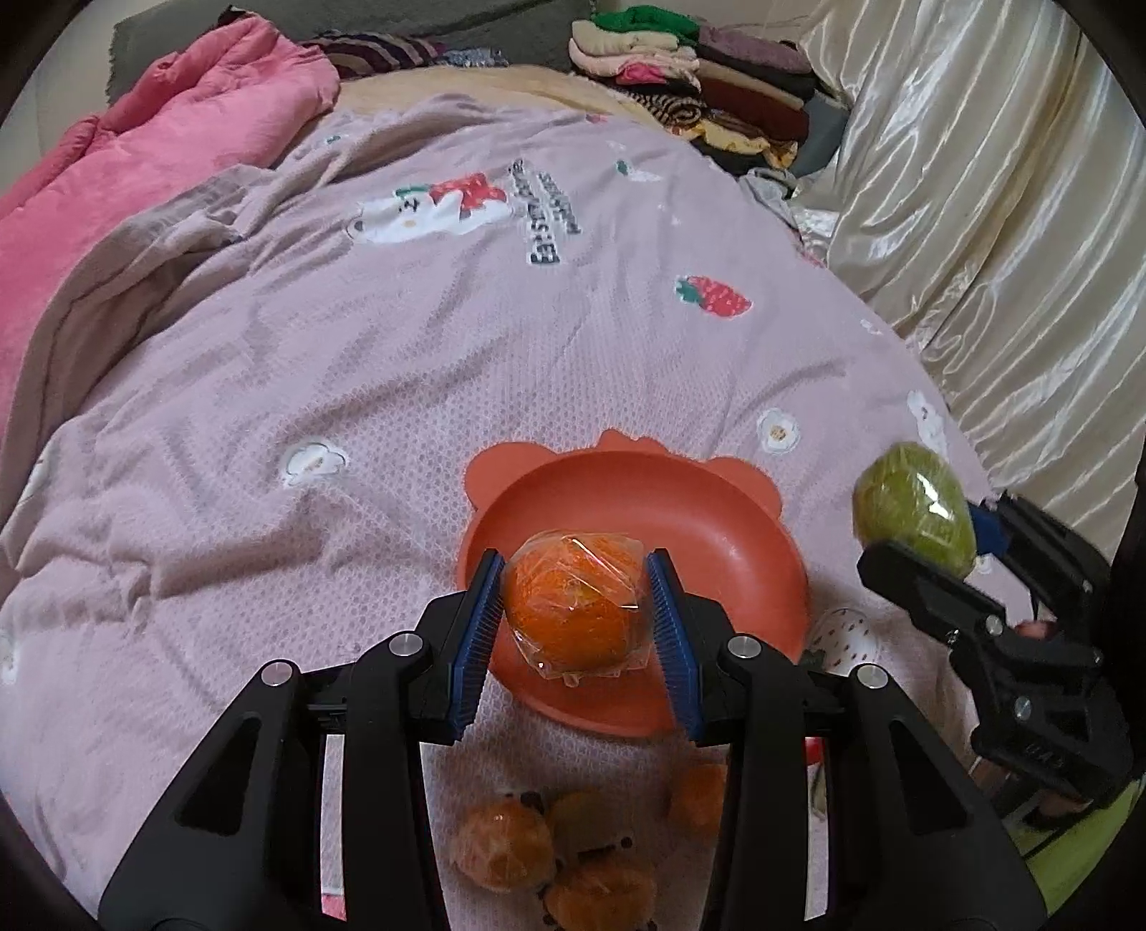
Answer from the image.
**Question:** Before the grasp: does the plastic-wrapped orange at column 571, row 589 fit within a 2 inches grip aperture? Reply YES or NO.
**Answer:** YES

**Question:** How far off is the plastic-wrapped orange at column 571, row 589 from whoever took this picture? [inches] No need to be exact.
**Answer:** 4 inches

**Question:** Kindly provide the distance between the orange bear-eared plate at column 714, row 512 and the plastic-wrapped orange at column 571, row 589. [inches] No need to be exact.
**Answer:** 6 inches

